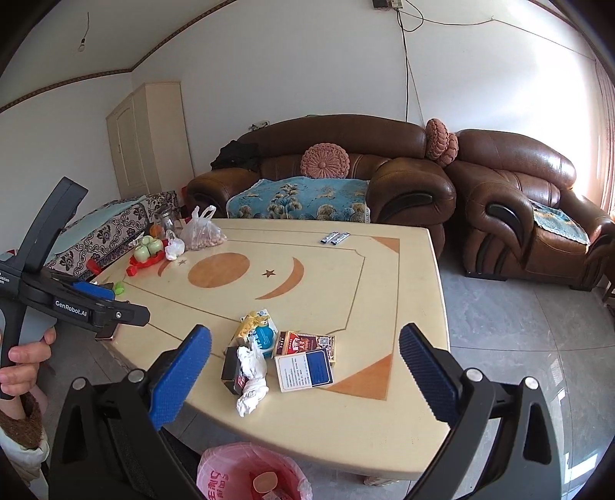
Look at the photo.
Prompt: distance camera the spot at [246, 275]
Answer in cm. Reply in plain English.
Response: From the viewpoint of this photo, the spot at [246, 275] is 66.2 centimetres away.

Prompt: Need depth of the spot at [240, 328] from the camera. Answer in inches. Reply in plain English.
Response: The spot at [240, 328] lies at roughly 16.5 inches from the camera.

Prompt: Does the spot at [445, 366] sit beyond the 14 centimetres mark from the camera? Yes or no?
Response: No.

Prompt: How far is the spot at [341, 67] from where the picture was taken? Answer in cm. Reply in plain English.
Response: Seen from the camera, the spot at [341, 67] lies at a depth of 151.7 centimetres.

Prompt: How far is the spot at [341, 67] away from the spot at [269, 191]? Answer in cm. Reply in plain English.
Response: A straight line from the spot at [341, 67] to the spot at [269, 191] would be 131.7 centimetres long.

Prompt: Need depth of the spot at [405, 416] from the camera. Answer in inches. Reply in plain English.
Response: In camera coordinates, the spot at [405, 416] has a depth of 11.0 inches.

